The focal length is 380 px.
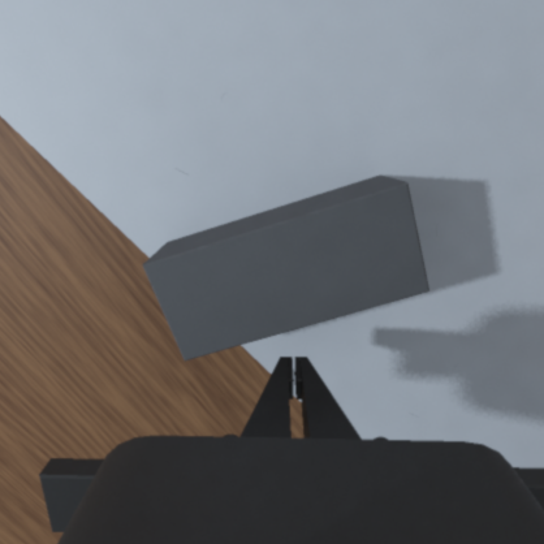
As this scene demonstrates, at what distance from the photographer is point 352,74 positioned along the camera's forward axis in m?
0.154

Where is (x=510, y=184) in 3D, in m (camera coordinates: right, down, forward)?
(0.106, -0.039, 0.168)

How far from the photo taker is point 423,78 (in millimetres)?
154

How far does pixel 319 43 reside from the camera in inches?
5.90

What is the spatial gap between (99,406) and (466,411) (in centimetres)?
19.7

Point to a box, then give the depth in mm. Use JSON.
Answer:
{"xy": [290, 267], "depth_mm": 141}

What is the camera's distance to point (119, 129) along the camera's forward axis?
6.30 inches

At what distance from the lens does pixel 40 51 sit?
151mm

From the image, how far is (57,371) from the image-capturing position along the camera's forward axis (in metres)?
0.197

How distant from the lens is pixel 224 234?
146 mm

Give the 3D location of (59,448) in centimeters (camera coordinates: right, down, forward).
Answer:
(-11.9, 9.8, 21.3)

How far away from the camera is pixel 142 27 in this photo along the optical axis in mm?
148

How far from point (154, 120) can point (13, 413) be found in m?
0.172

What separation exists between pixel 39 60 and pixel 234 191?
93 mm
